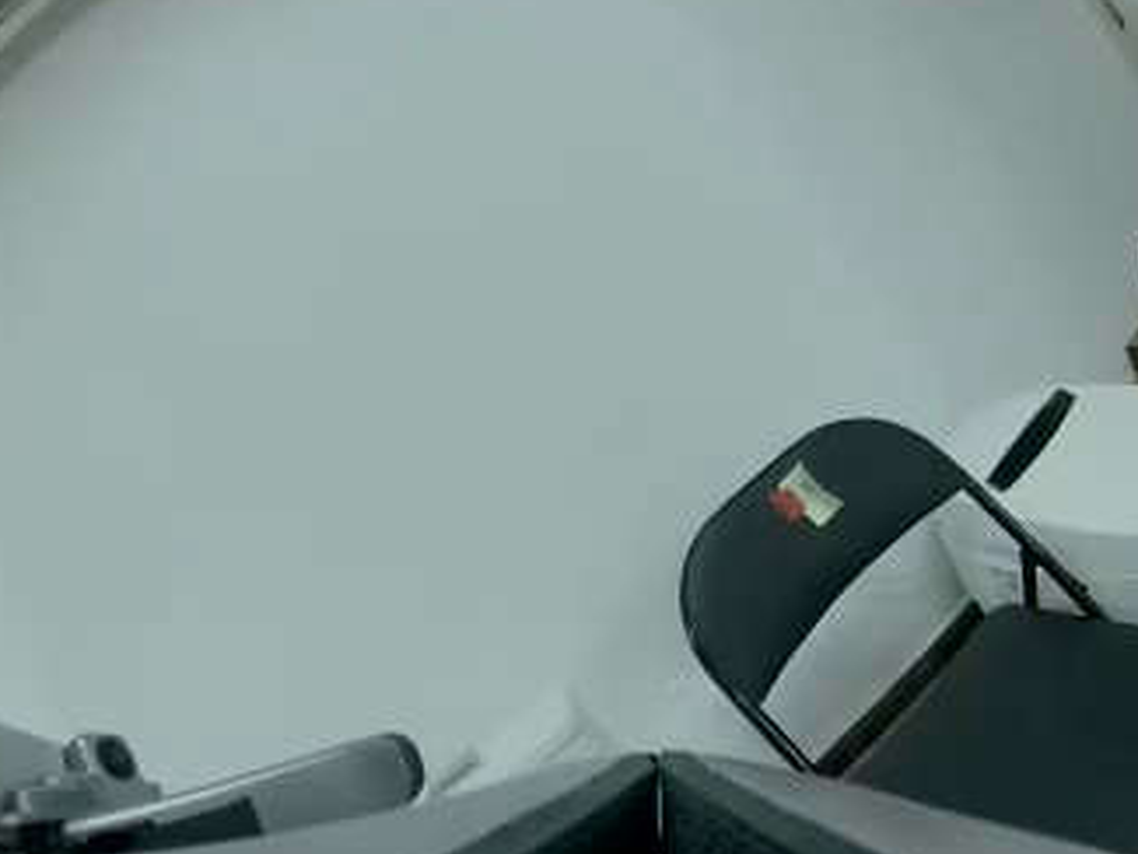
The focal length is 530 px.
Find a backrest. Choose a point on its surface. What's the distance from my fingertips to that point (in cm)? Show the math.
Where the fingertips would meet: pixel (618, 748), depth ≈ 10.7 cm
Backrest: pixel (838, 495), depth ≈ 67.5 cm
Forward = object depth - fingertip depth = 67.5 - 10.7 = 56.8 cm
Right of the fingertips ≈ 25.4 cm
Down from the fingertips ≈ -5.8 cm
Distance = sqrt(forward^2 + right^2 + down^2) = sqrt(56.8^2 + 25.4^2 + (-5.8)^2) = 62.5 cm
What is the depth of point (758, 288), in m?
1.011
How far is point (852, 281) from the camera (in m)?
1.065
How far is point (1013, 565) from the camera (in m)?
0.782
